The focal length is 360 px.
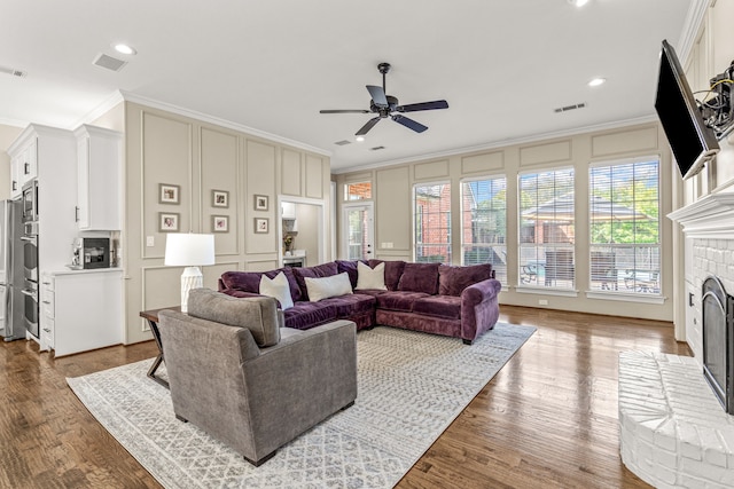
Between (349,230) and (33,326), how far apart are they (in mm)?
5624

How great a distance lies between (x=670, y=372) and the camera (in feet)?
7.90

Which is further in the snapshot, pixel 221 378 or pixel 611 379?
pixel 611 379

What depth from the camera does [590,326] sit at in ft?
15.2

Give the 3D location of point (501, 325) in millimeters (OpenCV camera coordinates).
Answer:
(1777, 1074, 4734)

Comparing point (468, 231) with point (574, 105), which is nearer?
point (574, 105)

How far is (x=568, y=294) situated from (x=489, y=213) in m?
1.82

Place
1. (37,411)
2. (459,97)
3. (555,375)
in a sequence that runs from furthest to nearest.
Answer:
(459,97)
(555,375)
(37,411)

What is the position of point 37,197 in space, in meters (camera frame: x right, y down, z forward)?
(-3.68, -0.52, 4.01)

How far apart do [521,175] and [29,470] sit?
643 centimetres

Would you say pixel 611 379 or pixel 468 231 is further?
pixel 468 231

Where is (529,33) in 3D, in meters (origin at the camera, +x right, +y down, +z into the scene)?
(1.32, -1.71, 2.92)

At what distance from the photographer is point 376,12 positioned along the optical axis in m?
2.64

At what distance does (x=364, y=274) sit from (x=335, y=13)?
3.32m

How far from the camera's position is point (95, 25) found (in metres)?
2.82

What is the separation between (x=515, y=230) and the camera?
19.9ft

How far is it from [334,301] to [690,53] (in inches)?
160

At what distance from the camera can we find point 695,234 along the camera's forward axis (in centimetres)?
285

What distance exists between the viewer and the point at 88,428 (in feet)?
7.48

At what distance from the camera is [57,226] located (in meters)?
4.13

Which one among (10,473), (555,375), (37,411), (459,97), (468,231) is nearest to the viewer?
(10,473)

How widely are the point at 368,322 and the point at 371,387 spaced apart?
1.77m

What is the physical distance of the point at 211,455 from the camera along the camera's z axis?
196 centimetres
